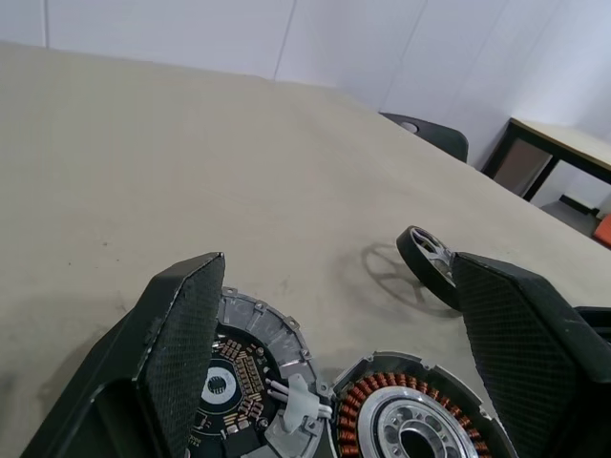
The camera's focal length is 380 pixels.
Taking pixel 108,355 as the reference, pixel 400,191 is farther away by 14.7 in.
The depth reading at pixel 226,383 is 5.7 in.
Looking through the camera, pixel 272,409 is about 5.7 in away.
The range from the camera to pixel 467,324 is 3.8 in.
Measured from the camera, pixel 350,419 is 6.3 in away.
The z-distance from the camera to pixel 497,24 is 37.9 in.
